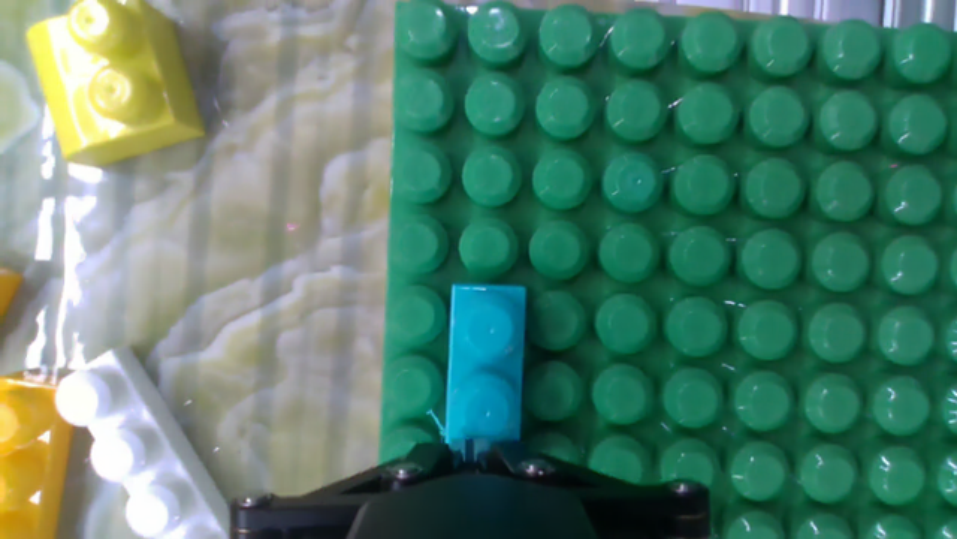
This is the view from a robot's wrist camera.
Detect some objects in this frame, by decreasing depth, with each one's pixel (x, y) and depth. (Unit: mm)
- yellow toy brick: [9, 280], 345 mm
- yellow toy brick: [35, 440], 330 mm
- white toy brick: [138, 443], 323 mm
- green studded baseplate: [731, 243], 308 mm
- yellow toy brick: [115, 84], 298 mm

